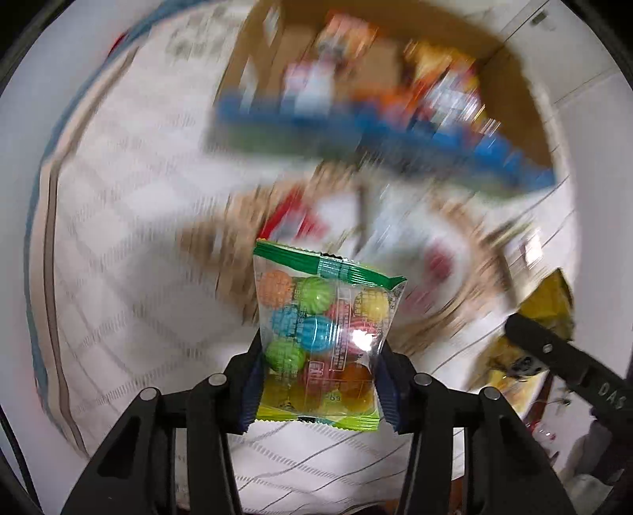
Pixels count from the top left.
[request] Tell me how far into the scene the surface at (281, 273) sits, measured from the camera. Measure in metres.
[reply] 0.10m
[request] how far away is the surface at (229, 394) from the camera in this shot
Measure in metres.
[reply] 0.07m
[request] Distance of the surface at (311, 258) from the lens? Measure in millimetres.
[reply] 97mm
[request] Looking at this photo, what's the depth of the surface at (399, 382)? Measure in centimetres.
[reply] 8cm
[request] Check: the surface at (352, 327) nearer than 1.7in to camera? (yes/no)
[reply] no
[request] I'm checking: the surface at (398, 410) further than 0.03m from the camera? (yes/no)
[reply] yes
